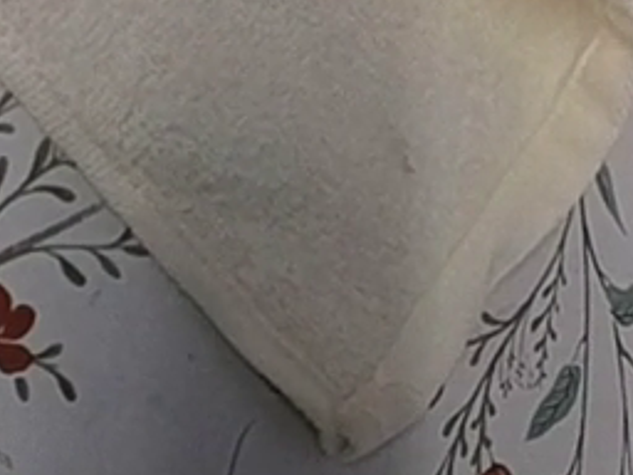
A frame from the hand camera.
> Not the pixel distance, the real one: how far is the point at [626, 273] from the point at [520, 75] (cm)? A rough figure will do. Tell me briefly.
Straight line: 6cm.
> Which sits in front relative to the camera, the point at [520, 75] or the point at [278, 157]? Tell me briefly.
Should be the point at [278, 157].
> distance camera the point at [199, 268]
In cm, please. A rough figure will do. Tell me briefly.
Maybe 13cm.
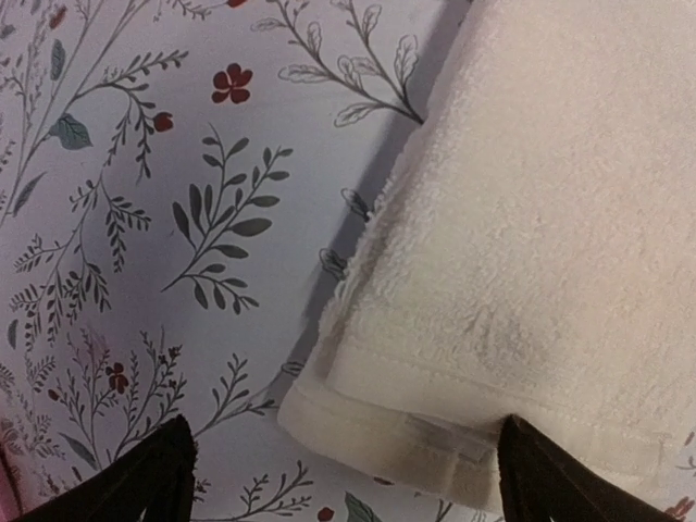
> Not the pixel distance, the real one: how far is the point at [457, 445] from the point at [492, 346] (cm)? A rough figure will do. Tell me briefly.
Straight line: 4cm.
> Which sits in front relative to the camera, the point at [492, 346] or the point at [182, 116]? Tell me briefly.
Should be the point at [492, 346].
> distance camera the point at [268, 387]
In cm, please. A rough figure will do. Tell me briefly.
Maybe 12cm.
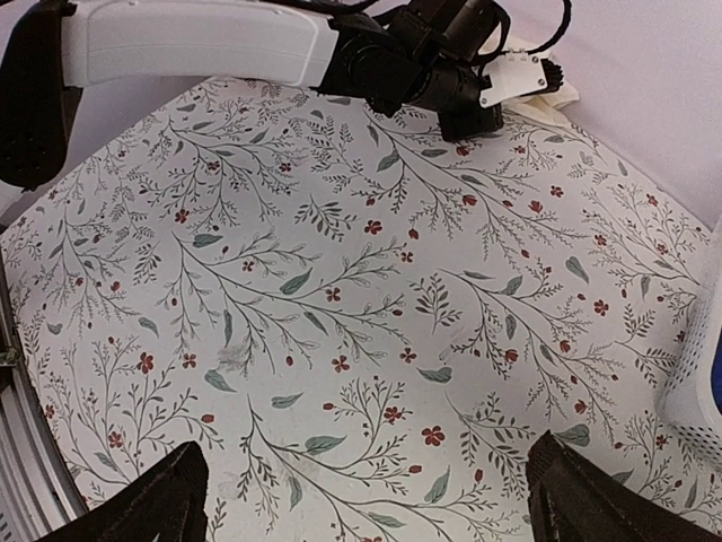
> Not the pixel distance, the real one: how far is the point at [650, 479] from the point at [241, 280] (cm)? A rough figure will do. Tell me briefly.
Straight line: 41cm.
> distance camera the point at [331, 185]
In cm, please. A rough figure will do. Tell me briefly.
Maybe 40cm.
